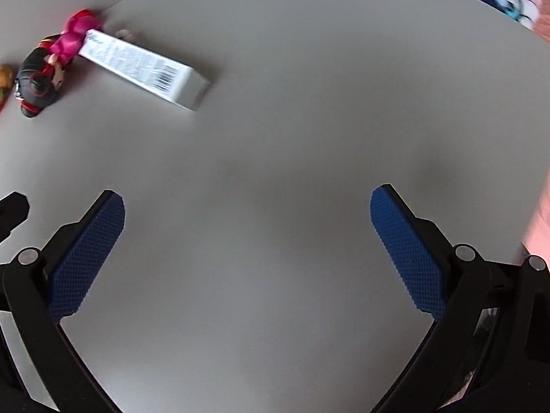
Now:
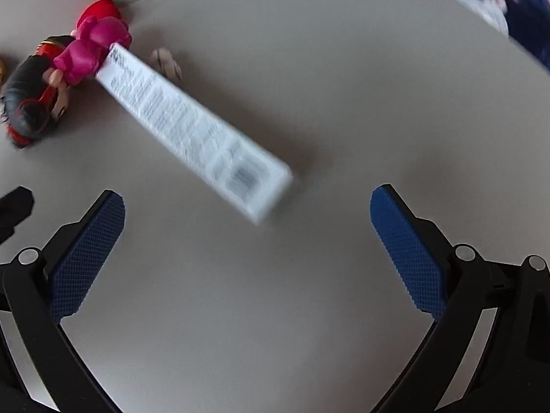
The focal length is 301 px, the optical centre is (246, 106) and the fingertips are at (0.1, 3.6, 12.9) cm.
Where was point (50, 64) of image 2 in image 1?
[48, 51]
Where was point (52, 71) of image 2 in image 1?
[49, 55]
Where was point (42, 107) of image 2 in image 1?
[46, 77]
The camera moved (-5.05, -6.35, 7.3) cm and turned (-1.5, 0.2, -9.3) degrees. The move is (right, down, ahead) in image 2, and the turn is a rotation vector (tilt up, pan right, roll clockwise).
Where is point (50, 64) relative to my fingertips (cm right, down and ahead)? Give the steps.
In image 1: (48, 51)
Lens distortion: too large to triangulate
Depth ~ 17.3 cm
Right of the camera ~ -13.4 cm
Down from the camera ~ -2.9 cm
Offset = (right, down, depth) - fingertips = (-13.4, -2.9, 17.3) - (0.1, 3.6, 12.9) = (-13.5, -6.5, 4.4) cm
If I closed now, would that point be between the fingertips? no
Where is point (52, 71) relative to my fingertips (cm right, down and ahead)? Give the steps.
In image 1: (49, 55)
Lens distortion: too large to triangulate
Depth ~ 17.2 cm
Right of the camera ~ -13.2 cm
Down from the camera ~ -2.4 cm
Offset = (right, down, depth) - fingertips = (-13.2, -2.4, 17.2) - (0.1, 3.6, 12.9) = (-13.3, -6.0, 4.3) cm
If I closed now, would that point be between the fingertips? no
